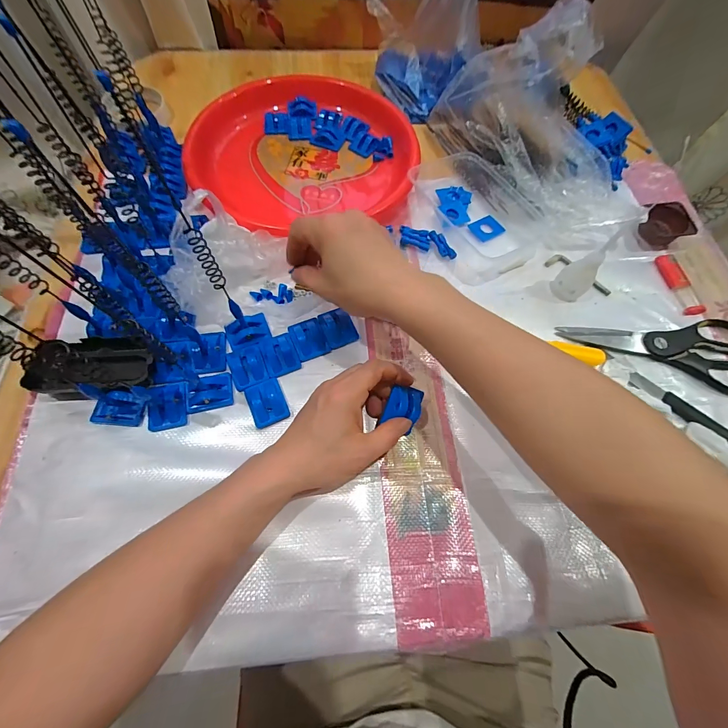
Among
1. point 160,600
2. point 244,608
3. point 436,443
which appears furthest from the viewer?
point 436,443

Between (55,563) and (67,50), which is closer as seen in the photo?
(55,563)

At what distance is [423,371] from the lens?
0.351 m

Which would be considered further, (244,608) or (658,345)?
(658,345)

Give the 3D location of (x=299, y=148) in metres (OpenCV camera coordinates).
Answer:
(-0.092, -0.309, 0.481)

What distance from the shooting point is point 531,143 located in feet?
1.552

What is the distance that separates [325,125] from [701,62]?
0.903m

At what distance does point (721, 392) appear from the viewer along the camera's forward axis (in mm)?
351

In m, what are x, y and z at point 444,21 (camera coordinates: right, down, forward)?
(0.113, -0.478, 0.466)

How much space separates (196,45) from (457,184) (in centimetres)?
52.0

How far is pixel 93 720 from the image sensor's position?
0.204m

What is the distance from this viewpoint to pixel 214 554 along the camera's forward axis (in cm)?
23.9

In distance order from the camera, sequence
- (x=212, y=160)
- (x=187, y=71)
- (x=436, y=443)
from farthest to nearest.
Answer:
(x=187, y=71) > (x=212, y=160) > (x=436, y=443)

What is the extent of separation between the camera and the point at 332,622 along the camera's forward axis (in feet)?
0.864

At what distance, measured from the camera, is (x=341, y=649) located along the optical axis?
25.8 cm

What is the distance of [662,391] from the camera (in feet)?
1.134

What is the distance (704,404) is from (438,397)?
0.277m

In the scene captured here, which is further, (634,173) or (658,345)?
(634,173)

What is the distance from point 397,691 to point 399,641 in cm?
22.2

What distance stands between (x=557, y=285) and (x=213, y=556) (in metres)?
0.437

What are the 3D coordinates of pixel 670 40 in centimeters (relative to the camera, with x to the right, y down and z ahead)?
(69.9, -73.9, 76.3)

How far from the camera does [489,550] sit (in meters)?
0.287

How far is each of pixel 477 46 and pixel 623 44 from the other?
340 millimetres
